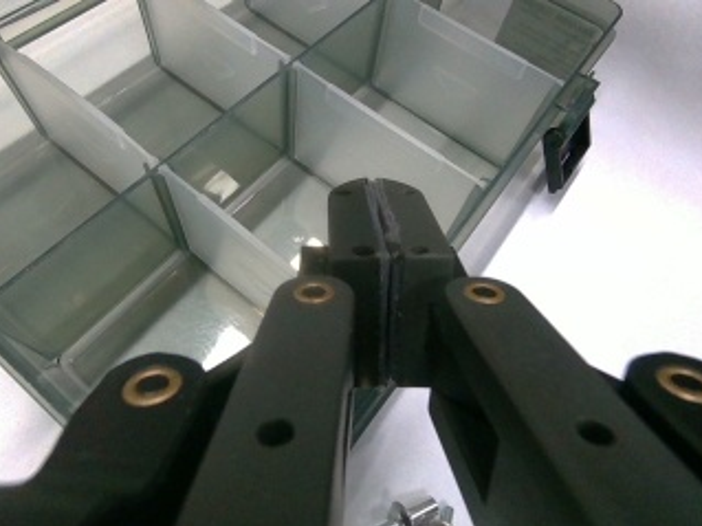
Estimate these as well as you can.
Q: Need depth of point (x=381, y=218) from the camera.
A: 9.1 cm
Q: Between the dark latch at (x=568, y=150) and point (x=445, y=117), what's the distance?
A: 4.4 cm
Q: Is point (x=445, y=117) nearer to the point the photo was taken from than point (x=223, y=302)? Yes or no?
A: no
